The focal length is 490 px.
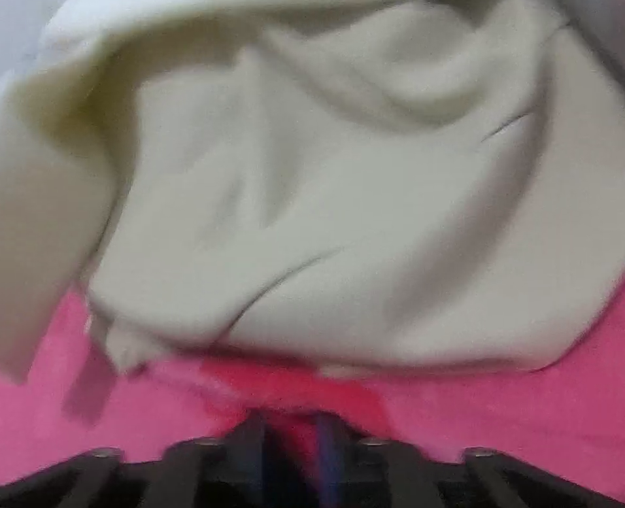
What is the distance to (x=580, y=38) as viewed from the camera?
0.16 meters

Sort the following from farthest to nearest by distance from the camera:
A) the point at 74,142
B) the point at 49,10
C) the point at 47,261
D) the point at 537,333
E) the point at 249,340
the point at 49,10
the point at 74,142
the point at 47,261
the point at 249,340
the point at 537,333

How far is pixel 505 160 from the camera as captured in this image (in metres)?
0.14

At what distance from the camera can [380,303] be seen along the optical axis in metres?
0.13

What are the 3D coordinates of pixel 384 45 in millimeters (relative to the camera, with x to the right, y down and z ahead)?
(28, -81, 176)

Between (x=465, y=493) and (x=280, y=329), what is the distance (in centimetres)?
7.3

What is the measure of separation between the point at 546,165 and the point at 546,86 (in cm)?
3.0

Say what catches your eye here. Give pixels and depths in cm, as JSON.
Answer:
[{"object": "pink blanket", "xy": [560, 410], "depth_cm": 10.6}]

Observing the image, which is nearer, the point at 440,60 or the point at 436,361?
the point at 436,361

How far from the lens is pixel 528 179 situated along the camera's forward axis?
0.458 ft

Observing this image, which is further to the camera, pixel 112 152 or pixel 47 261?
pixel 112 152

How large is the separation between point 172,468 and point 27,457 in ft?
0.46

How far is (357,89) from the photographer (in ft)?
0.61

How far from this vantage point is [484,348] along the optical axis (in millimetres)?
118

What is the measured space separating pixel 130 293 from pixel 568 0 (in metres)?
0.21

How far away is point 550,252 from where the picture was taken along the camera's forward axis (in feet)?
0.43

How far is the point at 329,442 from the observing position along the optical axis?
101 mm

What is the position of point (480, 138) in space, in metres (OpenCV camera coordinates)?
(0.053, -0.037, 0.146)
